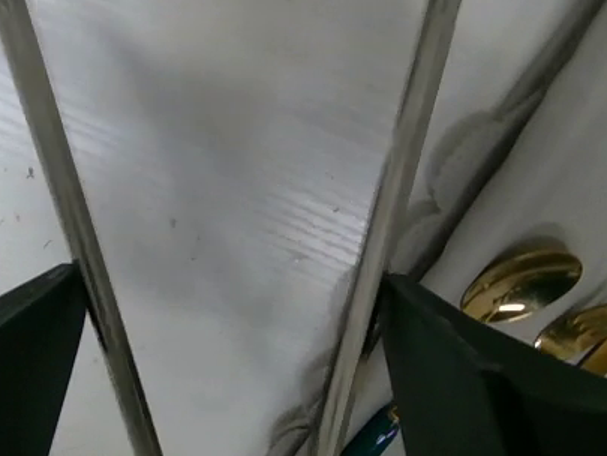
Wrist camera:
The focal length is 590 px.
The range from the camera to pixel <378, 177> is 21.0 centimeters.
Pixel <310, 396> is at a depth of 25.9 centimeters.
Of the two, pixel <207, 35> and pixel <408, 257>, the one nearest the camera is pixel <207, 35>.
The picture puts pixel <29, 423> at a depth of 11.4 centimeters.
